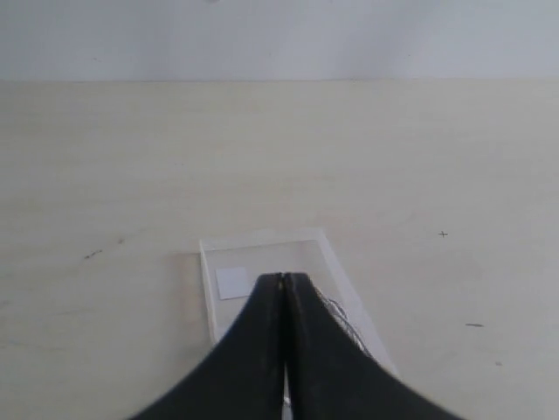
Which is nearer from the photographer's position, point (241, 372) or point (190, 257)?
point (241, 372)

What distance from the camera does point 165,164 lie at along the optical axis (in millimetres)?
471

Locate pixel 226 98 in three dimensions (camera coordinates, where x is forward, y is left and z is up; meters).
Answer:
(0.623, 0.074, 0.133)

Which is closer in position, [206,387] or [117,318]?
[206,387]

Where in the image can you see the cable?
(341,318)

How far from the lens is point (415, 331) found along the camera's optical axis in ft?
1.07

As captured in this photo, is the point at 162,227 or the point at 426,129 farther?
the point at 426,129

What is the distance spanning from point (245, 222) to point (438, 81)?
0.53 meters

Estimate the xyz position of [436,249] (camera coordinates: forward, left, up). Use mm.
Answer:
(403, -148, -55)

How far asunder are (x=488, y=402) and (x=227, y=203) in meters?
0.27

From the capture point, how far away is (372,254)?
0.39 metres

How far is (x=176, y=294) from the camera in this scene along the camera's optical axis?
13.02 inches

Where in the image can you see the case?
(263, 254)

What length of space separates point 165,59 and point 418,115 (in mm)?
382

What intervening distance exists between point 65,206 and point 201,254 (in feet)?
0.46

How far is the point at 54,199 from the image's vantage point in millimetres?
406

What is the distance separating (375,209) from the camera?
0.44 meters

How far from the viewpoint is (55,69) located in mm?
596

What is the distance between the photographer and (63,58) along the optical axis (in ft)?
1.94
